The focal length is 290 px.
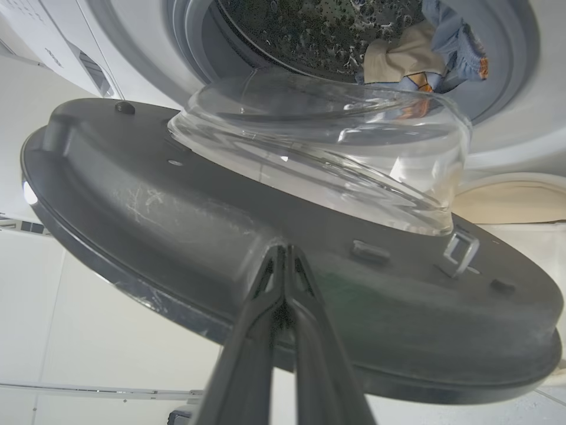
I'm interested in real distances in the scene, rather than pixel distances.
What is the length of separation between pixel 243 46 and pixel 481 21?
0.952 feet

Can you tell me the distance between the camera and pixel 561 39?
0.15 m

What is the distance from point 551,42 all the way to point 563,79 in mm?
37

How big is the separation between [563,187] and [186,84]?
1.475 feet

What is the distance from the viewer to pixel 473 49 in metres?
0.19

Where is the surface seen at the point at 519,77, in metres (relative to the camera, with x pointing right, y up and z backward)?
(0.165, 0.095, -0.194)

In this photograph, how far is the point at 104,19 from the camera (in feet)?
0.88

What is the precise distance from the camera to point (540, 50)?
0.17m

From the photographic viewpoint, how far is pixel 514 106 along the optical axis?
22.5 centimetres

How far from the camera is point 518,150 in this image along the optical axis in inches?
11.11

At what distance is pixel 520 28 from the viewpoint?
159 mm

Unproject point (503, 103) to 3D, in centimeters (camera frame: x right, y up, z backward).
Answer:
(17.7, 8.8, -22.6)

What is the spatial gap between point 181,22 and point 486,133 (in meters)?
0.31

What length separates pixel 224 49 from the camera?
1.100ft

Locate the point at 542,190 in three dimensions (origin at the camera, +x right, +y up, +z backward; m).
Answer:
(0.285, 0.024, -0.309)

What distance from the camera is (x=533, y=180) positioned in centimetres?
30.6
